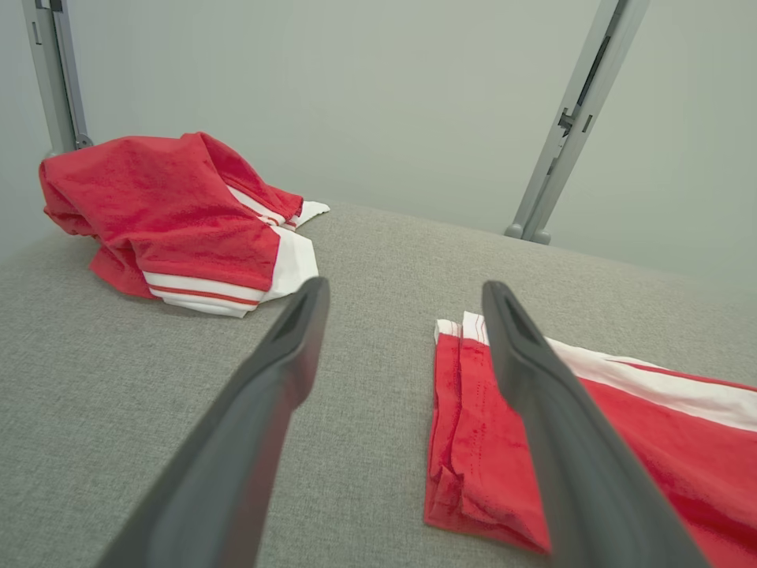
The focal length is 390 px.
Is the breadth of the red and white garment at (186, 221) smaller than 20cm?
Yes.
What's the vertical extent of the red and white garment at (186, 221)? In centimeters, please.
9.7cm.
